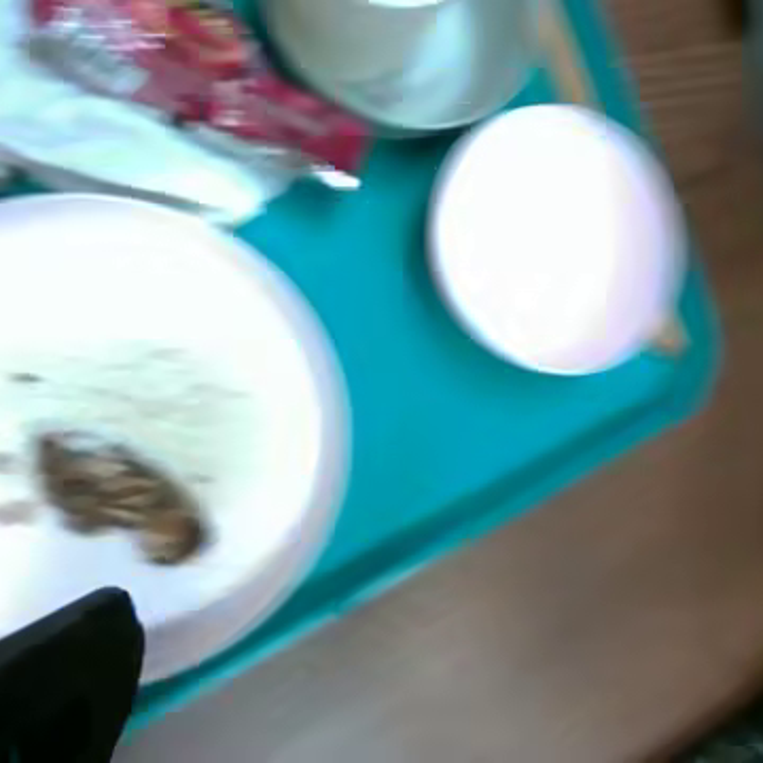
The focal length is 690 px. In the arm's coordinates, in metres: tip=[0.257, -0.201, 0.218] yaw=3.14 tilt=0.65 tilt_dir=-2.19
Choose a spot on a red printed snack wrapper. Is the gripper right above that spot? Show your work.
Red printed snack wrapper: pixel (166, 54)
Going straight down, the gripper lands at: (264, 488)
Gap right in the image ~ -0.045 m
Gap up in the image ~ 0.171 m
Image right, in the arm's axes = (cos(yaw), sin(yaw)) = (cos(3.14), sin(3.14)) = (-1.000, 0.002)
Image up, in the arm's axes = (-sin(yaw), cos(yaw)) = (-0.002, -1.000)
Move = gap right * image right + gap up * image up = -0.045 * (-1.000, 0.002) + 0.171 * (-0.002, -1.000) = (0.045, -0.171) m
Goal = tip + move = (0.257, -0.201) + (0.045, -0.171) = (0.302, -0.372) m
Length of the move = sqrt(0.045**2 + (-0.171)**2) = 0.177 m
Lined up (within 0.02 m)? 0.177 >= 0.02, so no
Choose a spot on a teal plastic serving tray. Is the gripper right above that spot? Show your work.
Teal plastic serving tray: pixel (482, 433)
Going straight down, the gripper lands at: (264, 488)
Gap right in the image ~ 0.102 m
Gap up in the image ~ 0.024 m
Image right, in the arm's axes = (cos(yaw), sin(yaw)) = (cos(3.14), sin(3.14)) = (-1.000, 0.002)
Image up, in the arm's axes = (-sin(yaw), cos(yaw)) = (-0.002, -1.000)
Move = gap right * image right + gap up * image up = 0.102 * (-1.000, 0.002) + 0.024 * (-0.002, -1.000) = (-0.102, -0.024) m
Goal = tip + move = (0.257, -0.201) + (-0.102, -0.024) = (0.155, -0.225) m
Length of the move = sqrt((-0.102)**2 + (-0.024)**2) = 0.105 m
Lined up (within 0.02 m)? 0.105 >= 0.02, so no
